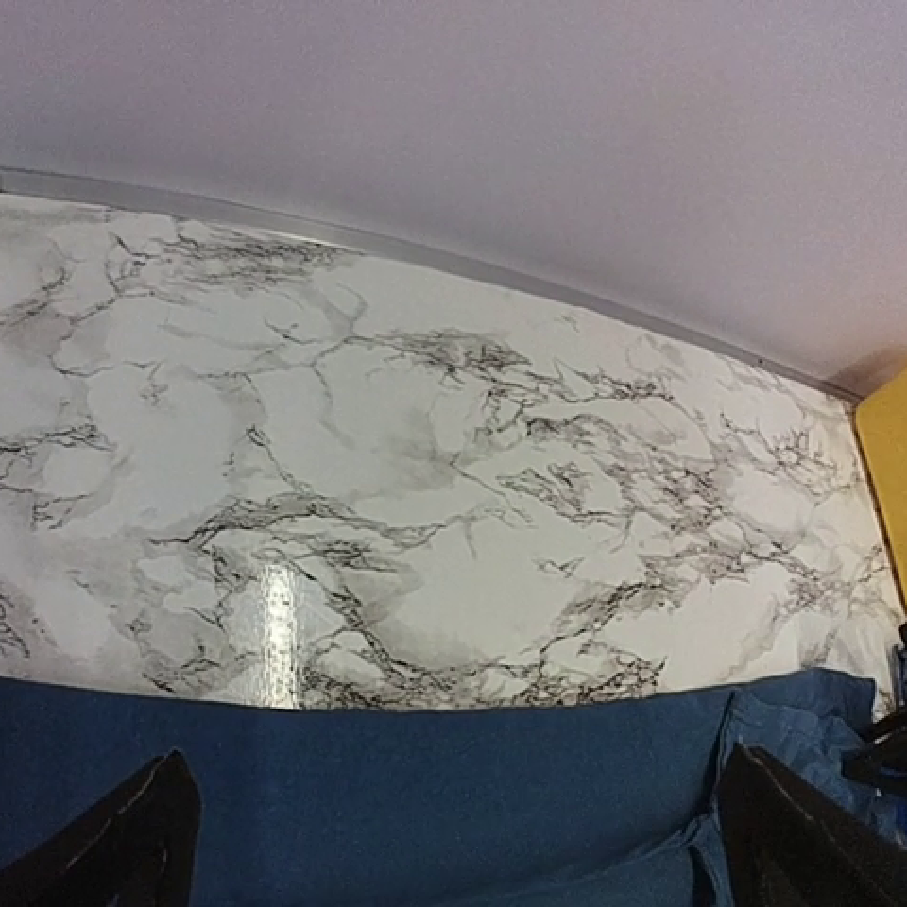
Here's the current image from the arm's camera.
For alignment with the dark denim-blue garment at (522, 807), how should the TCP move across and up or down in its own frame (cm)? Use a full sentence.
To line the gripper up with the dark denim-blue garment at (522, 807) in its own frame, it should move 3.6 centimetres right and 20.4 centimetres down.
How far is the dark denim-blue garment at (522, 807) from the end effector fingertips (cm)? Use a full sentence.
The gap between the jaw tips and the dark denim-blue garment at (522, 807) is about 24.9 centimetres.
